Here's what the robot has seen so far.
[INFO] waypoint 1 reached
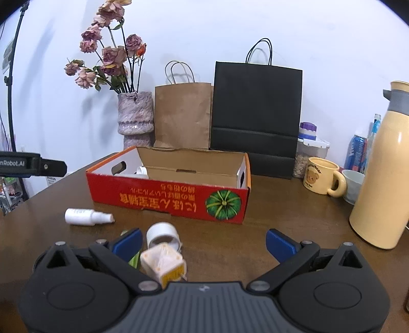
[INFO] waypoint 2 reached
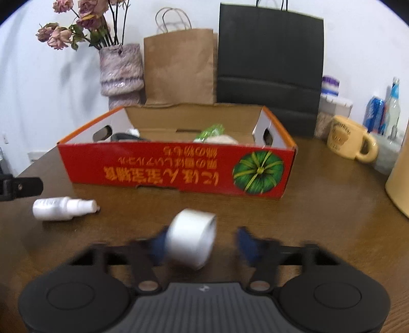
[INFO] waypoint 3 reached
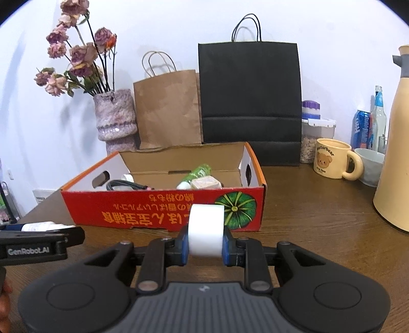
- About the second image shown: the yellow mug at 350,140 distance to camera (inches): 12.9
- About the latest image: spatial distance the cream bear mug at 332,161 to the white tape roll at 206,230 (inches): 15.4
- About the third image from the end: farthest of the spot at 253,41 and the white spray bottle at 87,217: spot at 253,41
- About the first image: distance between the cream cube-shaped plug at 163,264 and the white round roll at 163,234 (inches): 1.7
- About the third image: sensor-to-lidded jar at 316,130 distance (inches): 16.6
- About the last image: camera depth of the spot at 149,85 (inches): 19.6
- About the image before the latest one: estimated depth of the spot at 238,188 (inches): 9.0
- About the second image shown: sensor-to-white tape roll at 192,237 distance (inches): 5.1
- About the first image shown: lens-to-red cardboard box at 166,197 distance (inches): 12.9
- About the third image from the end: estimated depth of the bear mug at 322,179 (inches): 17.0
